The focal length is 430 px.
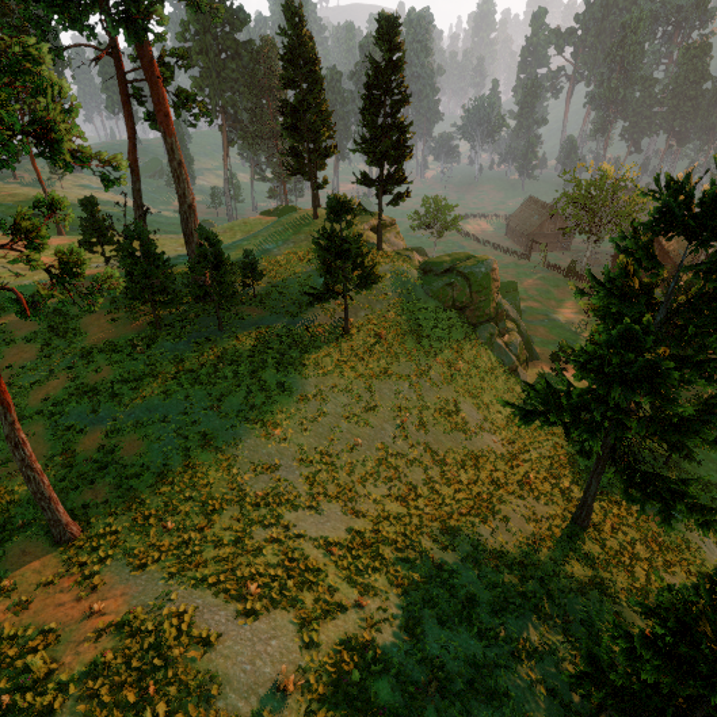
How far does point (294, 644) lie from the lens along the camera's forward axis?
11480mm

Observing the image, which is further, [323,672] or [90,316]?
[90,316]

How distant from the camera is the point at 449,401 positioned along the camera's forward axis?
93.4 feet

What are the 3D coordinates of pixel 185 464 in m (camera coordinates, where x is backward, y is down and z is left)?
(-19.17, 4.71, 7.76)

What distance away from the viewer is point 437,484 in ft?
74.0

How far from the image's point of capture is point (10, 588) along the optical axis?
14.3 metres

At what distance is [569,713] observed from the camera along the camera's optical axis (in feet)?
41.2

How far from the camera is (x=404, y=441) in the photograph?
24185 mm

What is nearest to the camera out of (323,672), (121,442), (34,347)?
(323,672)

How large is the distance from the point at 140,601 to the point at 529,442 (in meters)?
25.6

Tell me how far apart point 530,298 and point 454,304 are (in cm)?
3165

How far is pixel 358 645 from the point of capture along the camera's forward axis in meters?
11.8

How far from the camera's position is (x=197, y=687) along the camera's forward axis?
972cm

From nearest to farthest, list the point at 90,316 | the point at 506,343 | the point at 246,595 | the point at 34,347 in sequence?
the point at 246,595
the point at 34,347
the point at 90,316
the point at 506,343

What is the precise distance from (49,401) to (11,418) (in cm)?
926

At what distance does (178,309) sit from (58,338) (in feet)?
22.6

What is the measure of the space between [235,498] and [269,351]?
9.75 meters

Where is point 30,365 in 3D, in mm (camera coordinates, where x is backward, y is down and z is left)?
(-23848, 369, 18269)

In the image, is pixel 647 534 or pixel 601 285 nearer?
pixel 601 285

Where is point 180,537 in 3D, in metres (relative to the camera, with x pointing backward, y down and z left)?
(-15.92, 6.65, 6.62)

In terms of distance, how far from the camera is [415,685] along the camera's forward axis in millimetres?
11131

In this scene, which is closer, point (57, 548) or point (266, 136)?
point (57, 548)

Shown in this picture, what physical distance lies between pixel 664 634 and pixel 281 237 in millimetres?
38268
